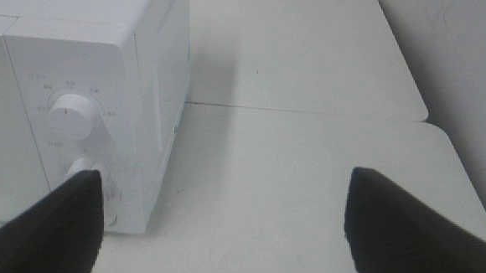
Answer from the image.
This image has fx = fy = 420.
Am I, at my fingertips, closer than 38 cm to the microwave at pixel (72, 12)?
yes
